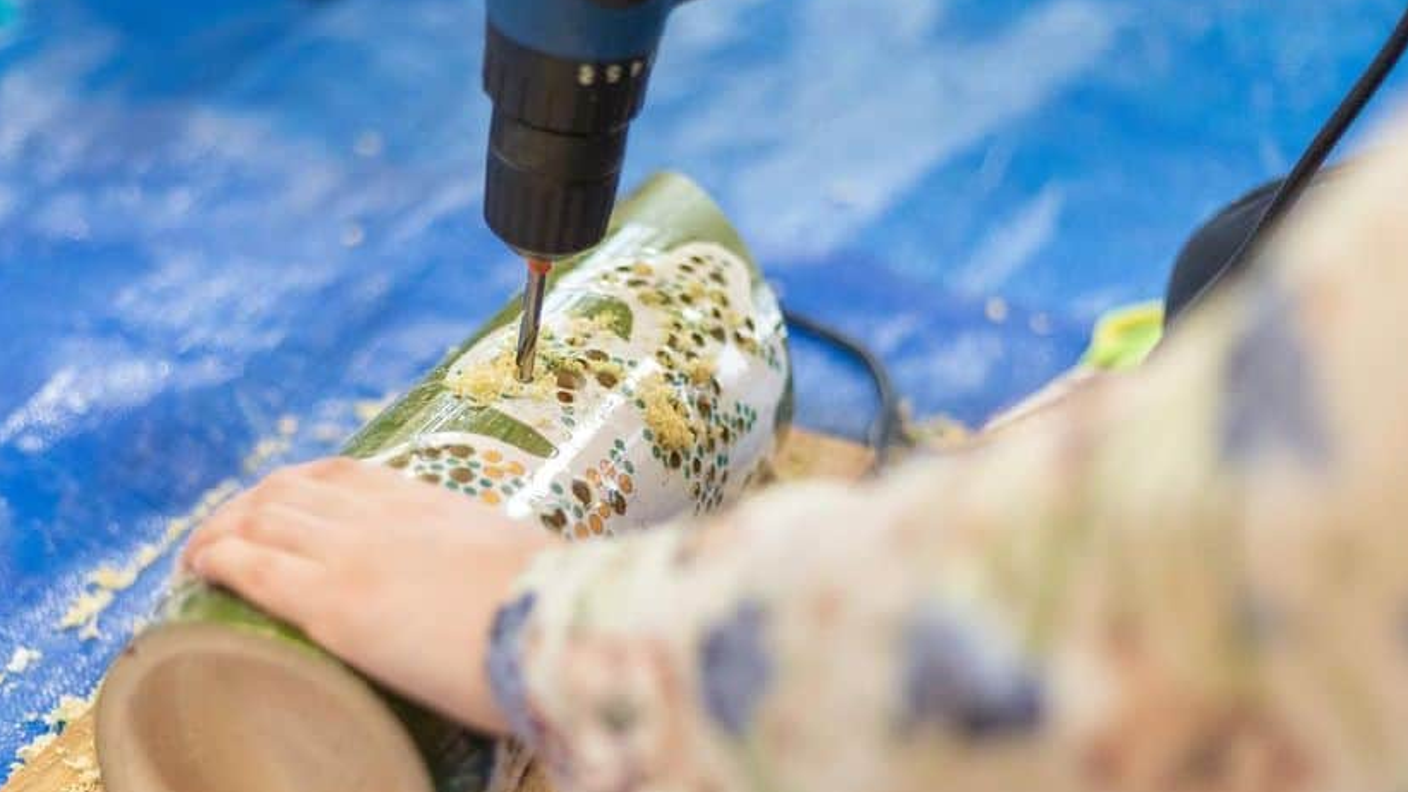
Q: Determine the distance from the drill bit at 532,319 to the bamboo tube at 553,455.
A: 5.8 centimeters
